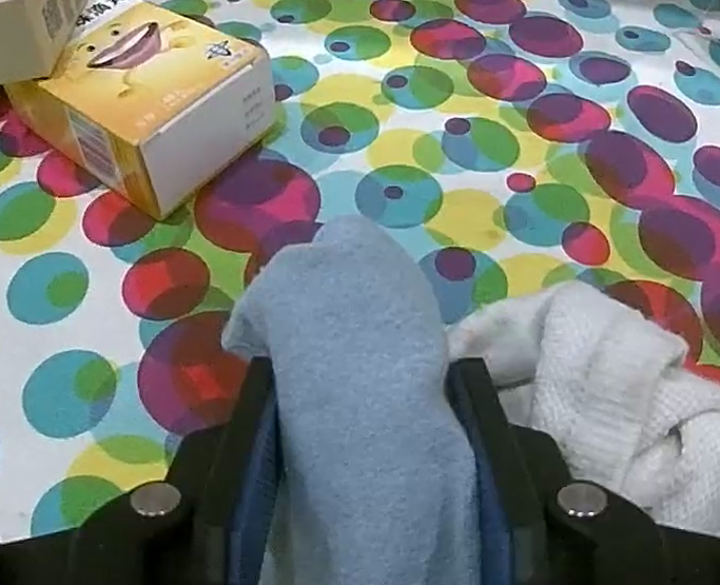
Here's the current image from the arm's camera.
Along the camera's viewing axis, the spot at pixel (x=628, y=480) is 10.0 centimeters out.
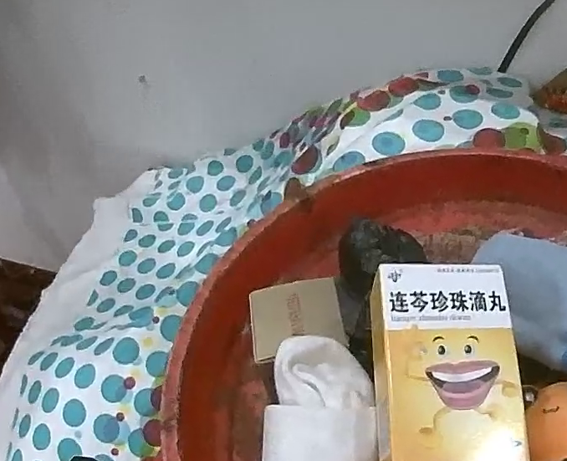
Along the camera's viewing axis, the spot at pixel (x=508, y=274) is 23.7 centimeters out.
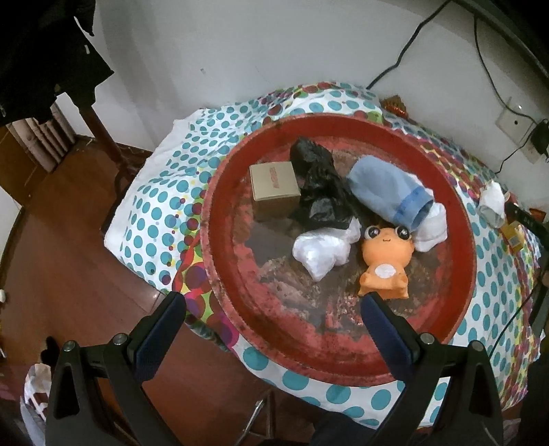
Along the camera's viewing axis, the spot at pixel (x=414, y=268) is 20.4 centimeters out.
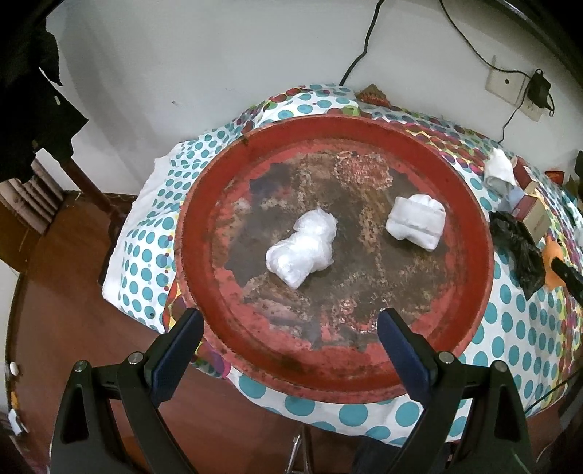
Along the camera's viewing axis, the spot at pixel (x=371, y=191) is 24.8 centimeters out.
